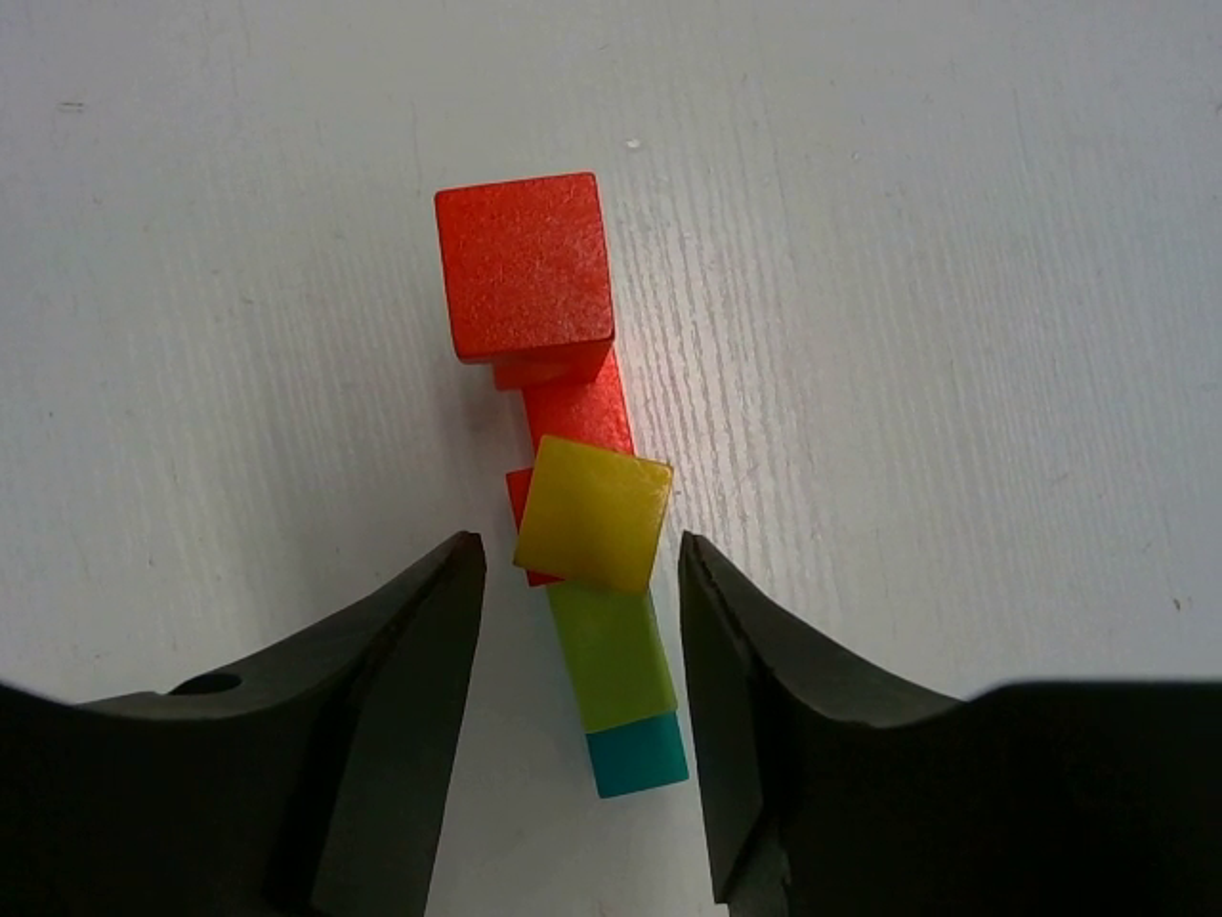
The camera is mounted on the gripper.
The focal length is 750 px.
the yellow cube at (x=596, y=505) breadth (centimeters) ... 2.4
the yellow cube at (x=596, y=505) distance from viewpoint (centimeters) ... 13.7
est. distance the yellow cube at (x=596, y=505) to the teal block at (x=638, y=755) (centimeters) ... 9.4
